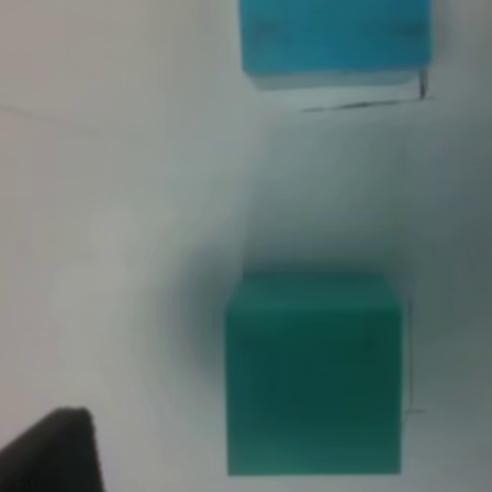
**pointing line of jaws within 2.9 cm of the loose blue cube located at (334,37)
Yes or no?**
No.

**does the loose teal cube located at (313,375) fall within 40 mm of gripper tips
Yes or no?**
Yes.

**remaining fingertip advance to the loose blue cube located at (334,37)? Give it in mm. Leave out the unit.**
46

